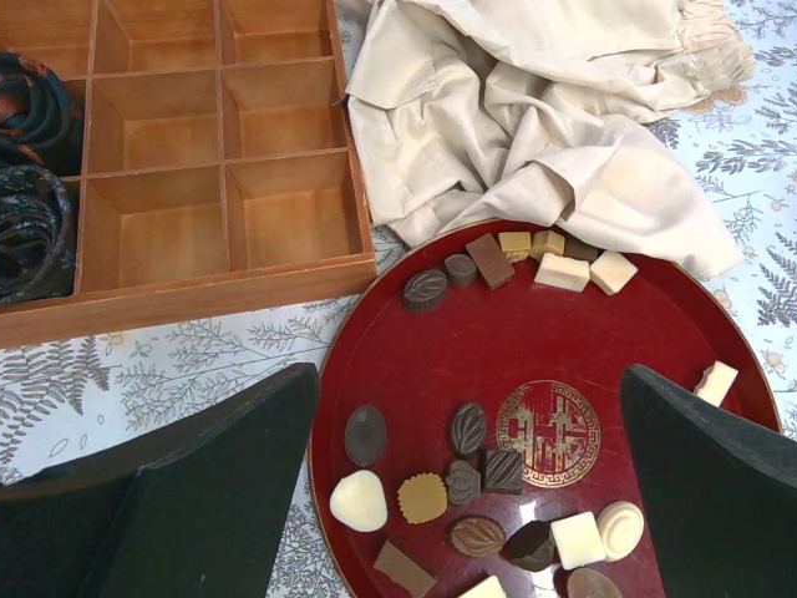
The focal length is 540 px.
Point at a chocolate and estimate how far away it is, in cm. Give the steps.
Position in the image: (366, 426)
Opposite edges: (364, 405), (364, 466)
Span in the image = 466 − 405 = 61 px
Actual span ≈ 3.6 cm
Distance from the camera = focal length × actual span ÷ span in the image = 540 × 3.6 ÷ 61 = 31.9 cm
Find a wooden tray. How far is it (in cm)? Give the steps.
Position in the image: (527, 348)
Opposite edges: (329, 546), (683, 273)
Span in the image = √((683 − 329)² + (546 − 273)²) = 447 px
Actual span ≈ 29.4 cm
Distance from the camera = focal length × actual span ÷ span in the image = 540 × 29.4 ÷ 447 = 35.5 cm
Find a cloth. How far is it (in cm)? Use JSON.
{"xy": [10, 211], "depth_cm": 32.6}
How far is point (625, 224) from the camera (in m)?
0.375
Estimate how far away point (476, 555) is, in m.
0.310
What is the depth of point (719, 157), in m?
0.463
